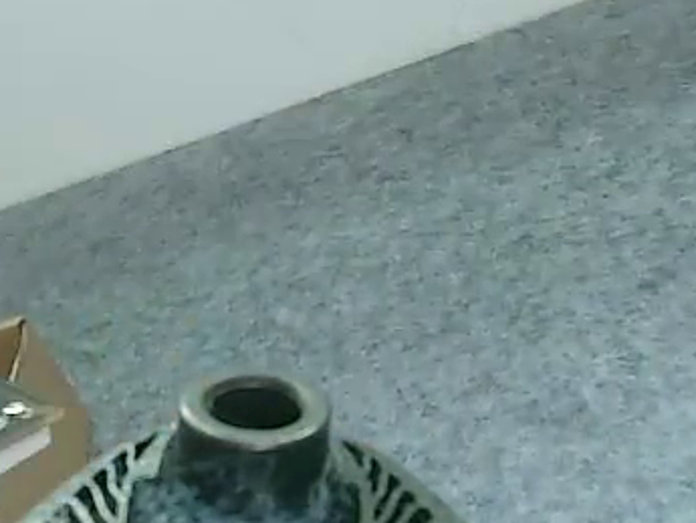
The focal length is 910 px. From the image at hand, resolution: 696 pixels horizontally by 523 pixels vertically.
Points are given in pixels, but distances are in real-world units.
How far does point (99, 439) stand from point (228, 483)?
22.3 cm

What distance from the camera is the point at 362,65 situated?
455 millimetres

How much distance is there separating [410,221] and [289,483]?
10.09 inches

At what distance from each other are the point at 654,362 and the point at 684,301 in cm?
2.6

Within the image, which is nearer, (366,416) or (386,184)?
(366,416)

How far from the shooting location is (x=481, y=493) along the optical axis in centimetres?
24.8

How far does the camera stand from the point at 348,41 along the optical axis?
447 mm

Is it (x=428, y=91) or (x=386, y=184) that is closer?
(x=386, y=184)

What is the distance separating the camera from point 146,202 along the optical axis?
1.414 ft

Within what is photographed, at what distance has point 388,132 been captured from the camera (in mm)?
412

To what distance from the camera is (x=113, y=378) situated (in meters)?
0.34

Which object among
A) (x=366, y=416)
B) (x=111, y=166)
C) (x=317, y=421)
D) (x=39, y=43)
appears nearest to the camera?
(x=317, y=421)

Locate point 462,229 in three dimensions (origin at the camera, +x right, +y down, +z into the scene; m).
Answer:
(0.043, -0.012, 0.341)

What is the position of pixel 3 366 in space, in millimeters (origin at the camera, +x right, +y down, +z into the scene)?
(-113, 34, 293)

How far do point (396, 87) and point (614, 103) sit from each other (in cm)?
10.9

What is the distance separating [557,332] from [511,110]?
0.459 ft

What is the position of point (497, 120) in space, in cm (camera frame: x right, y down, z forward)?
(6.3, -6.0, 39.2)

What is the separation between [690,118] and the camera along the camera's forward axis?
35.2cm

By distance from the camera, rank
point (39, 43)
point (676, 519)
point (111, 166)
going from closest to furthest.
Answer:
point (676, 519) < point (39, 43) < point (111, 166)

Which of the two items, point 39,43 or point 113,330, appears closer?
point 113,330

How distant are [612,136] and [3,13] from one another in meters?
0.28

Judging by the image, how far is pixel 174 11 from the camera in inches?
16.86

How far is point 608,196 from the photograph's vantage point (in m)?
0.33
